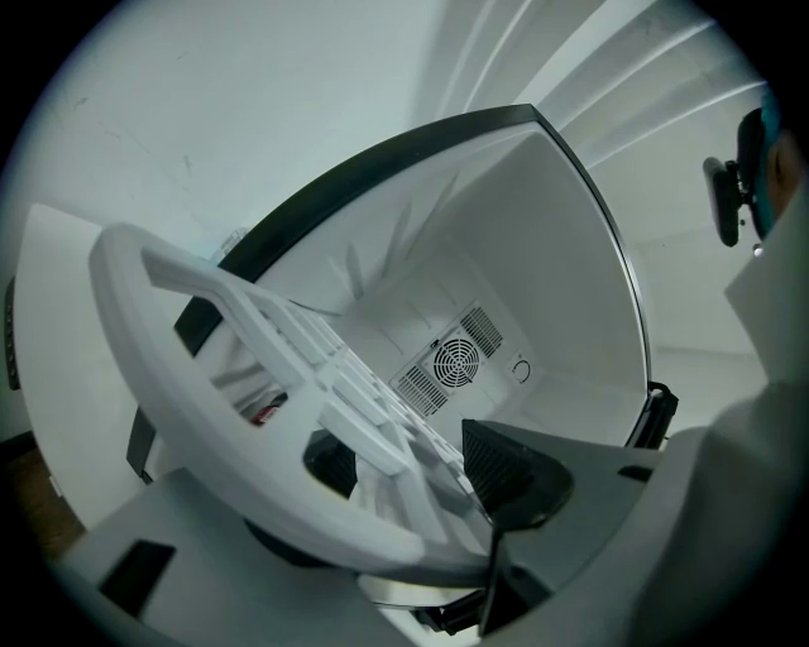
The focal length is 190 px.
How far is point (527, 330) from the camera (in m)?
0.315
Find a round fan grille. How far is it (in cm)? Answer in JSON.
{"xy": [456, 363], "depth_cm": 30.5}
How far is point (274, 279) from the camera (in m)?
0.071
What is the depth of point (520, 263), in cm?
22.7
